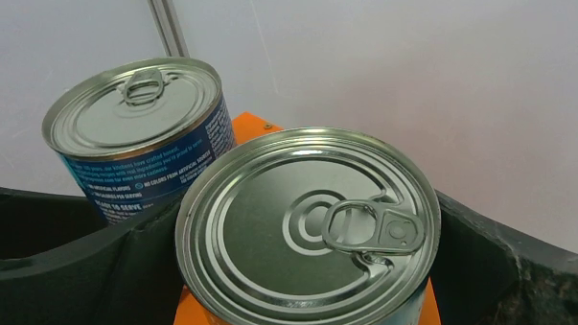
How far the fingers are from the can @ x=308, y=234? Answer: 4.0 centimeters.
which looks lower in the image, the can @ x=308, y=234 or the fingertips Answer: The can @ x=308, y=234.
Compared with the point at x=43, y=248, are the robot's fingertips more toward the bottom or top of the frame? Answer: Top.
